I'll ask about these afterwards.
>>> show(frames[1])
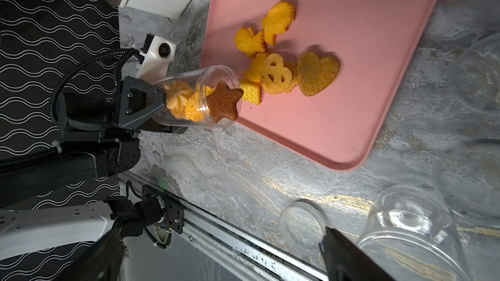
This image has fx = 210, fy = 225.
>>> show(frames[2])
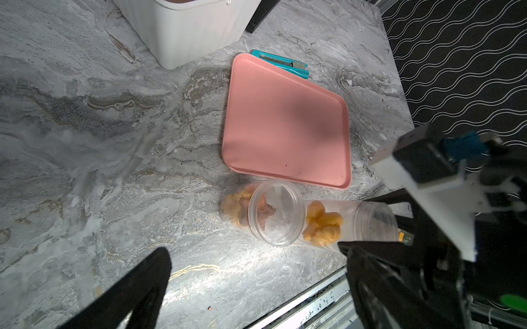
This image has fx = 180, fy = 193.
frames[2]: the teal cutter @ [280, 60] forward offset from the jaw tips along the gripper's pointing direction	15 inches
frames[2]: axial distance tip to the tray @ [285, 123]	12 inches
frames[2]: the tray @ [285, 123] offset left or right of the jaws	Right 2 inches
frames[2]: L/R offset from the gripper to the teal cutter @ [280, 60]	Right 2 inches
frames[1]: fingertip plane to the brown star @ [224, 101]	6 inches
